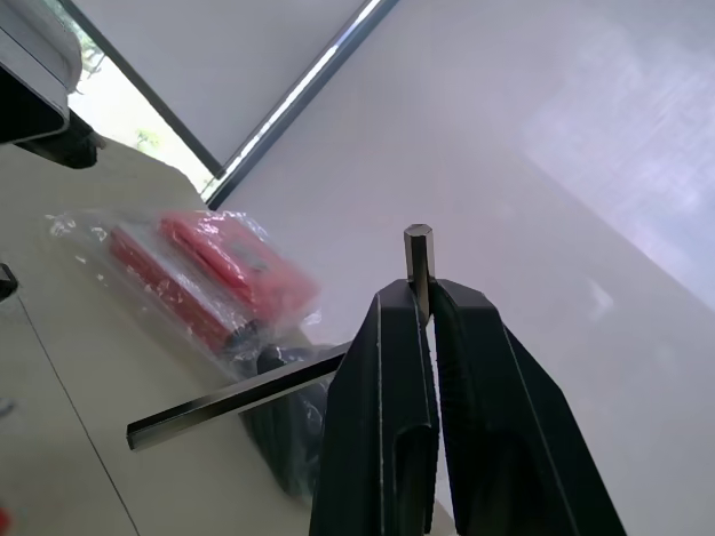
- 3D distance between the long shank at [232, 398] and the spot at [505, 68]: 82.2 centimetres.
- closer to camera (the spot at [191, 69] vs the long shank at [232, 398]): The long shank at [232, 398].
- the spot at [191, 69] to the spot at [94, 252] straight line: 61.8 centimetres.
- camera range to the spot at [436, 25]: 81.6 centimetres.
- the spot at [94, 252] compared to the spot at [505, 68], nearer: The spot at [94, 252].
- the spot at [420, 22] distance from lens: 82.7 centimetres.
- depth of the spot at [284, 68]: 93.4 centimetres.
